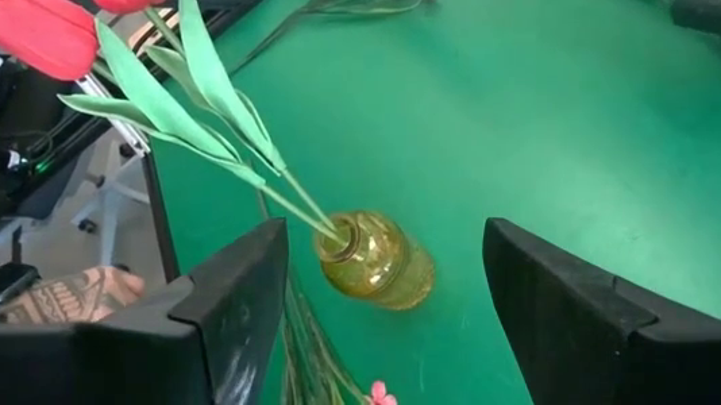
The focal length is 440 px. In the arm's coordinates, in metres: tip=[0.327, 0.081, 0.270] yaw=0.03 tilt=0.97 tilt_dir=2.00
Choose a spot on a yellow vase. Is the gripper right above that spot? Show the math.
Yellow vase: pixel (378, 267)
Going straight down, the gripper lands at: (541, 346)
Gap right in the picture ≈ -0.083 m
Gap up in the picture ≈ 0.045 m
Picture right, in the arm's axes = (cos(yaw), sin(yaw)) = (cos(0.03), sin(0.03)) = (1.000, 0.030)
Picture up, in the arm's axes = (-sin(yaw), cos(yaw)) = (-0.030, 1.000)
Move = gap right × picture right + gap up × picture up = -0.083 × (1.000, 0.030) + 0.045 × (-0.030, 1.000) = (-0.084, 0.043) m
Target = tip + move = (0.327, 0.081) + (-0.084, 0.043) = (0.243, 0.124) m
Distance to move = √((-0.084)² + 0.043²) = 0.094 m
Lined up (within 0.02 m)? 0.094 ≥ 0.02, so no
